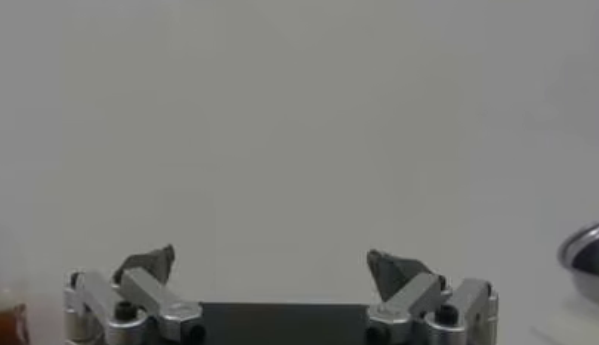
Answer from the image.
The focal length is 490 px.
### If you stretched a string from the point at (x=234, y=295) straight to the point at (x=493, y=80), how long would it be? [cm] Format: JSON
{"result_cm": 45.6}

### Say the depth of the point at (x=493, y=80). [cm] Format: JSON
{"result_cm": 66.7}

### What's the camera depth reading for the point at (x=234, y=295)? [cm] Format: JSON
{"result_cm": 68.4}

